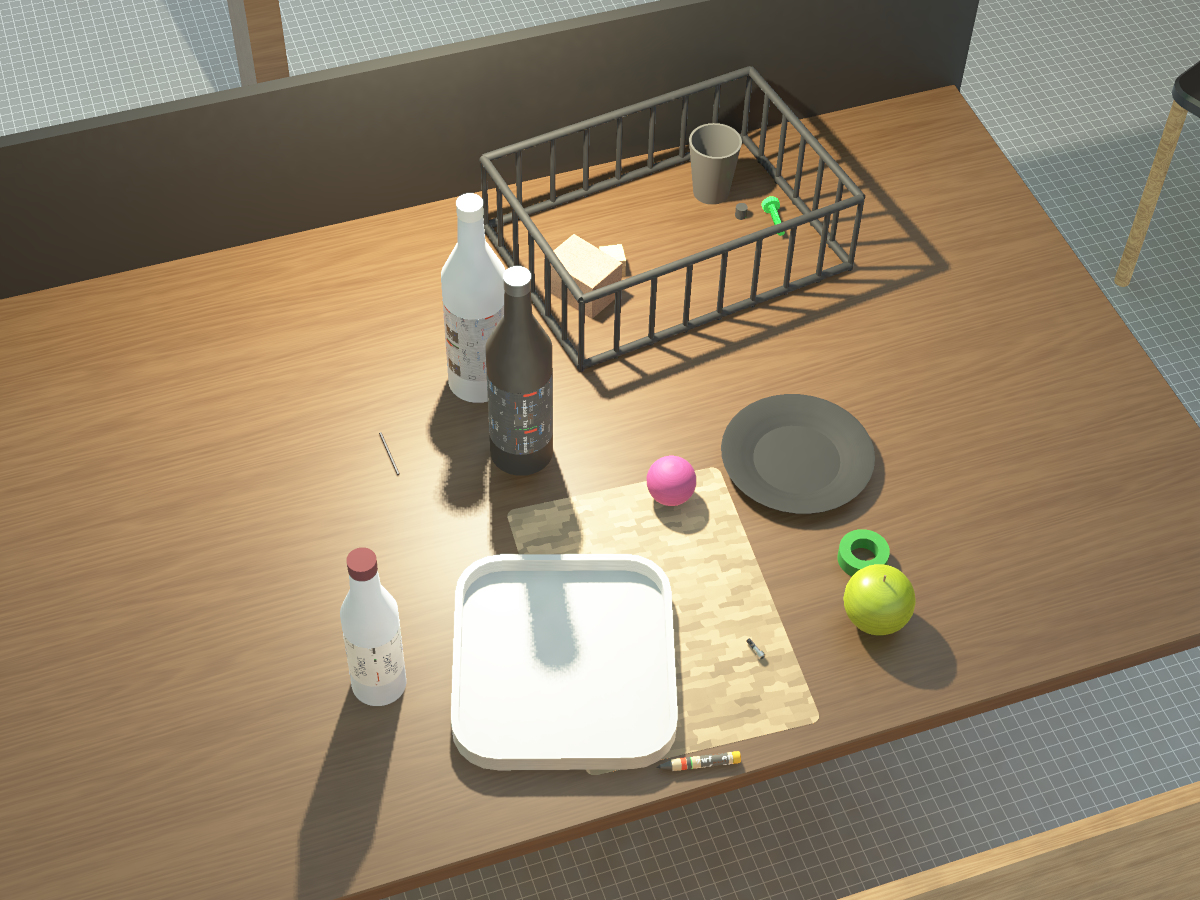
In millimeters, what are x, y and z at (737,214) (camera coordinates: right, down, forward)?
(185, -317, 2492)

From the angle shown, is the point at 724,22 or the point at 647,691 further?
the point at 724,22

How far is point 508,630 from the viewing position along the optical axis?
2071 millimetres

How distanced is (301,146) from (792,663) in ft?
2.998

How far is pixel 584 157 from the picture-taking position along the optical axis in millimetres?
2464

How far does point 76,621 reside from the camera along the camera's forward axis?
2.073 m

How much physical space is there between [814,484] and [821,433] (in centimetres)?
8.0

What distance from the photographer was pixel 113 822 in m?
1.918

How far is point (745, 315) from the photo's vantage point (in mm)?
2386

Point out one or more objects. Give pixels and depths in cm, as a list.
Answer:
- tray [563, 662]: 204.6 cm
- cup [713, 161]: 244.1 cm

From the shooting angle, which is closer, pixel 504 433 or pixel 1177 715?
pixel 504 433

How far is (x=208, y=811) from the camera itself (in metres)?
1.928

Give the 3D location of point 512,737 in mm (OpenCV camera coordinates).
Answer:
(-94, 308, 1985)

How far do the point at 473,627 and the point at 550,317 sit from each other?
1.551 ft

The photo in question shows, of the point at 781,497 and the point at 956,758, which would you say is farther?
the point at 956,758

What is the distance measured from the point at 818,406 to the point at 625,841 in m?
0.787

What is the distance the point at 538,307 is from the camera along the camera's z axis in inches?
93.46

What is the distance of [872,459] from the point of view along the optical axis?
2217 millimetres
